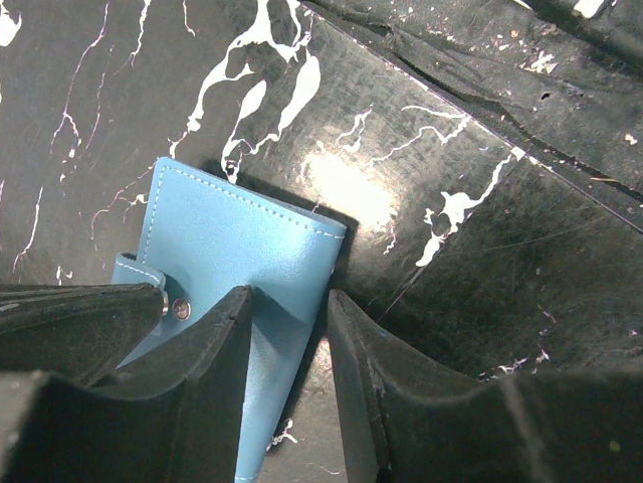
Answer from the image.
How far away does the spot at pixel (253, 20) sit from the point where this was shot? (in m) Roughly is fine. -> 0.15 m.
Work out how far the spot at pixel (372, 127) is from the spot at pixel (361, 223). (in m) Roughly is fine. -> 0.03 m.
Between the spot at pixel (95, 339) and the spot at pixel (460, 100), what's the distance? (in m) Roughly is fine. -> 0.13 m.
